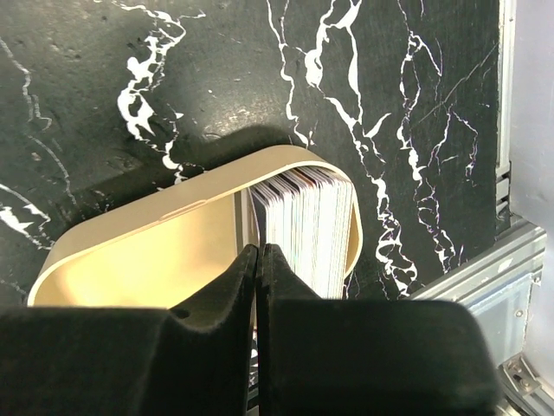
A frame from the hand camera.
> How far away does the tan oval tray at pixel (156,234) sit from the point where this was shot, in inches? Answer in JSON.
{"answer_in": 8}
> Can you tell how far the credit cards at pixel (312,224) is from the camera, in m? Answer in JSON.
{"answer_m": 0.18}
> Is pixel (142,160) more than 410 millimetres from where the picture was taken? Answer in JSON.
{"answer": false}
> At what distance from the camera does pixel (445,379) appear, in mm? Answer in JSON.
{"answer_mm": 30}
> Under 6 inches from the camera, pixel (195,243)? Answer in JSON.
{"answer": false}
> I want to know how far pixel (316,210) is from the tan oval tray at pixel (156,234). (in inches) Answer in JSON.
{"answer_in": 4}
